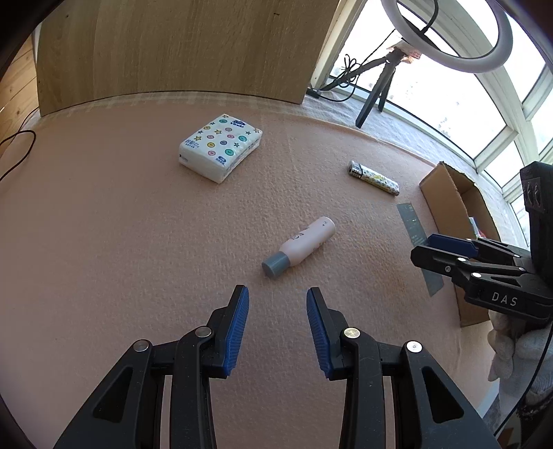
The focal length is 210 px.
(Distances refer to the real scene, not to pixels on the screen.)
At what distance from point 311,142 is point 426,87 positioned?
0.522m

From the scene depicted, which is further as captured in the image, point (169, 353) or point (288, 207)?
point (288, 207)

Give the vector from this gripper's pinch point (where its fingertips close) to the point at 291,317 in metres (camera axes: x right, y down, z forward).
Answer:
(0.011, 0.027, 0.024)

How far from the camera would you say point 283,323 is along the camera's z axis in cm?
15.0

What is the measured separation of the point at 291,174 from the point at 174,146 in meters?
0.135

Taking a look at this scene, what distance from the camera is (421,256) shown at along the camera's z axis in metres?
0.144

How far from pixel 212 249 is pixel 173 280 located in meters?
0.039

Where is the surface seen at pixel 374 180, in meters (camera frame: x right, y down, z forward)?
(0.125, -0.072, 0.250)

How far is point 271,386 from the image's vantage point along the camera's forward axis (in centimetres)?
12.5

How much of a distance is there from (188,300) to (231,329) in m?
0.073

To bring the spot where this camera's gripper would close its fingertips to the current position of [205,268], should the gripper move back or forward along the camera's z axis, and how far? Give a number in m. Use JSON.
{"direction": "forward", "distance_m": 0.023}

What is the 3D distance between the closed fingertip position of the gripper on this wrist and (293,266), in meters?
0.046

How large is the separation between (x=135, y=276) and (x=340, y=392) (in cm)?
18.5

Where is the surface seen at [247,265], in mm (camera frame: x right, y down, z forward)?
(-23, 23, 164)

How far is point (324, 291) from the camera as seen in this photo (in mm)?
171

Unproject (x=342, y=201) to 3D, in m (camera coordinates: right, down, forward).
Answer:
(0.071, -0.038, 0.225)

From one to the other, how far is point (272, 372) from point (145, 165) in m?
0.220

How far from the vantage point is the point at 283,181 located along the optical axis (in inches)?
8.45

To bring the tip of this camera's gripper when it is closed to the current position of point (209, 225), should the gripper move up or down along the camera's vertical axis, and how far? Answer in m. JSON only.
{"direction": "up", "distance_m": 0.044}

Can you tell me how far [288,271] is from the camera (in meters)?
0.171

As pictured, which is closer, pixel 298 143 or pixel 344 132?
pixel 298 143

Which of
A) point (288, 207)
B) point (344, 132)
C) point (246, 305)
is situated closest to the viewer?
point (246, 305)

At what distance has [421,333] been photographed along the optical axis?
17.6cm

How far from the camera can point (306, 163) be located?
238 millimetres

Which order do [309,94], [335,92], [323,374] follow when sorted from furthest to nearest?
1. [335,92]
2. [309,94]
3. [323,374]

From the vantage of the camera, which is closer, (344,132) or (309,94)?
(344,132)

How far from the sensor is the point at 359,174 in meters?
0.248
